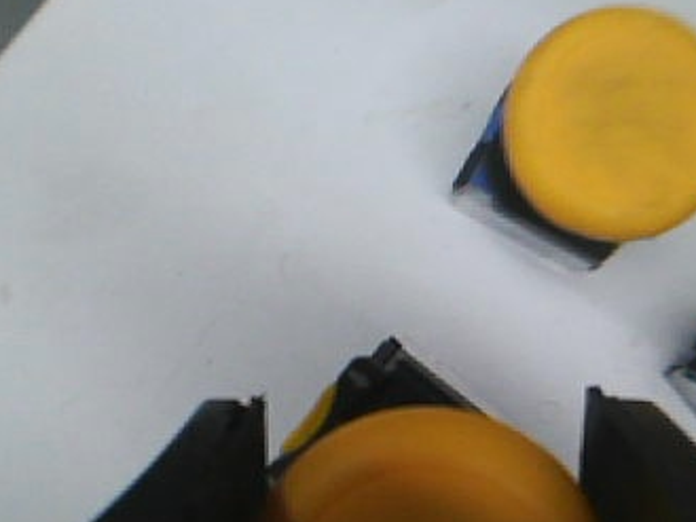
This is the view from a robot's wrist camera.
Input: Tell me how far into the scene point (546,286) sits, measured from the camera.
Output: 9.3 inches or so.
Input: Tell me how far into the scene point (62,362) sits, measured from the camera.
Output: 9.3 inches or so.
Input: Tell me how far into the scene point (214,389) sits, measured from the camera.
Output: 9.3 inches or so.
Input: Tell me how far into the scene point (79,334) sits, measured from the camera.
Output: 9.3 inches or so.
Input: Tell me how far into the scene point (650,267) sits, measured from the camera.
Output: 9.3 inches or so.
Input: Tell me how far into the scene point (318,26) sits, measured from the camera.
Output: 9.4 inches or so.
